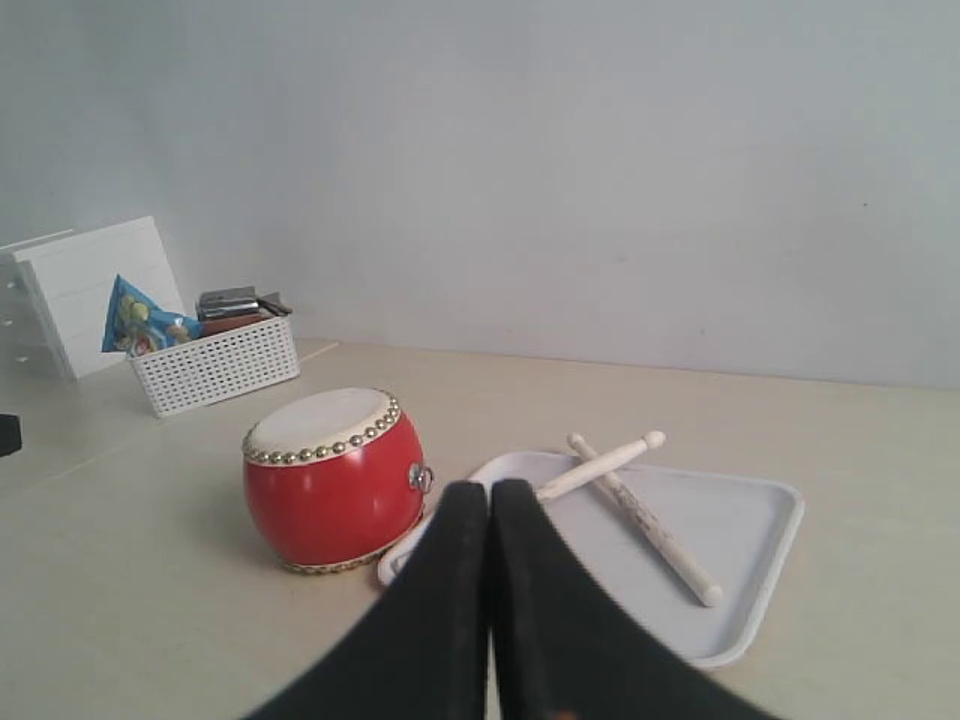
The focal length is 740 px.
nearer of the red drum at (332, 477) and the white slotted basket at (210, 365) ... The red drum.
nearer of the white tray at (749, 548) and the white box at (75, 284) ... The white tray.
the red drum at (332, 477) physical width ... 13.4 cm.
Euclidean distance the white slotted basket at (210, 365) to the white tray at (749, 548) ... 72.8 cm.
